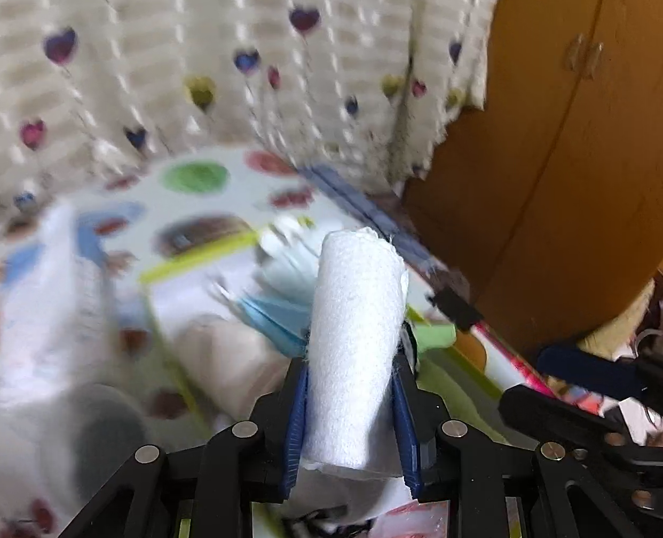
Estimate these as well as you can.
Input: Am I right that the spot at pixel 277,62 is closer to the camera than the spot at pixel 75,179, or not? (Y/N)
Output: N
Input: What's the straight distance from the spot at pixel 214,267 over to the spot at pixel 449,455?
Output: Approximately 22.5 centimeters.
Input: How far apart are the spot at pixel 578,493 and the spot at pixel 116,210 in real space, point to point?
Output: roughly 42.6 centimeters
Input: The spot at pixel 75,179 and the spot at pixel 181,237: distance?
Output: Approximately 33.9 centimeters.
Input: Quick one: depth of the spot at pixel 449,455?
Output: Depth: 6.7 centimeters.
